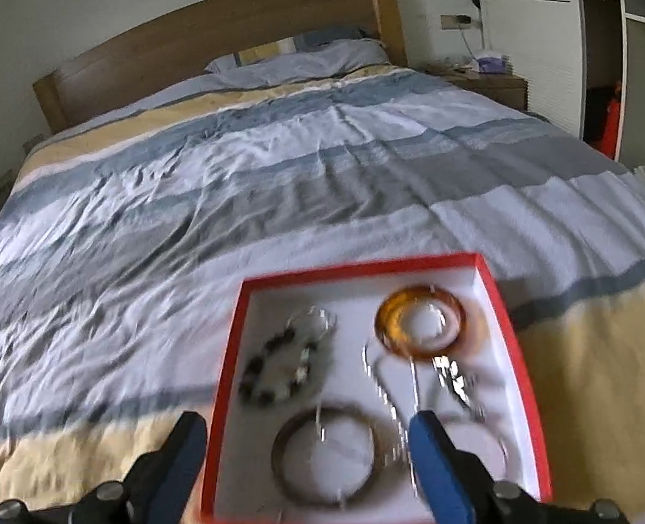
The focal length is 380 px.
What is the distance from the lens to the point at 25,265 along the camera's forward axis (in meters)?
0.58

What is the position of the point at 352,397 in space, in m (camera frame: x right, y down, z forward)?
(0.022, 0.096, 0.256)

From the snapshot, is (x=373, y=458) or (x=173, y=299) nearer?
(x=373, y=458)

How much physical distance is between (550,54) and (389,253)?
1532mm

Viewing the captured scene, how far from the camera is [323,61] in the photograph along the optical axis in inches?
54.34

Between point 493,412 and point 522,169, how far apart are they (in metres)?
0.38

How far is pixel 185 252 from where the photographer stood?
1.500 feet

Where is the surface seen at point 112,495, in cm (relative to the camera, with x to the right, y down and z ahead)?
(-4.6, 4.9, 6.0)

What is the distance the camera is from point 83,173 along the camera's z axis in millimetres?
1061

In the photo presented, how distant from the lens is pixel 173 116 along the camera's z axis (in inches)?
49.21

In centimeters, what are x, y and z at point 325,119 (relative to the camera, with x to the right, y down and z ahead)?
(0.8, -33.0, 82.0)

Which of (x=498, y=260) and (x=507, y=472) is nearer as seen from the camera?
(x=507, y=472)

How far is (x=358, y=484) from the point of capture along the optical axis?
204 mm

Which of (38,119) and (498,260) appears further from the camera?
(38,119)

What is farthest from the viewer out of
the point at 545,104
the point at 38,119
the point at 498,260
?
the point at 38,119

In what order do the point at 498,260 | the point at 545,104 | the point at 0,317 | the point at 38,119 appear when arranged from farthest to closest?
1. the point at 38,119
2. the point at 545,104
3. the point at 0,317
4. the point at 498,260

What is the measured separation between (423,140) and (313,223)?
301mm

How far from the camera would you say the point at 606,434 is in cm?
17.8

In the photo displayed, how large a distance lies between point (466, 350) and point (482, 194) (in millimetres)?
240

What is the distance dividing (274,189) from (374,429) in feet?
1.31

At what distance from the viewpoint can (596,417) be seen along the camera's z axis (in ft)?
0.62

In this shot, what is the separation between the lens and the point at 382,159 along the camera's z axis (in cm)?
56.6

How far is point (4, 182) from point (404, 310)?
94.65 inches
